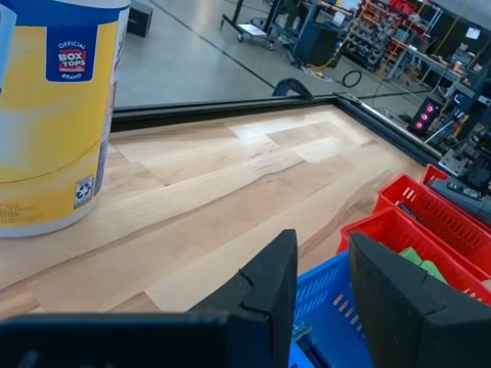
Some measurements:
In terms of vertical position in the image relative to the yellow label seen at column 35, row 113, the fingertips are further down.
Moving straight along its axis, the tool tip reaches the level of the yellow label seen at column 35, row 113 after 8 centimetres.
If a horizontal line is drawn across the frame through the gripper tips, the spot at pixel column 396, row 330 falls below it.
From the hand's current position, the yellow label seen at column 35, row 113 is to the left.
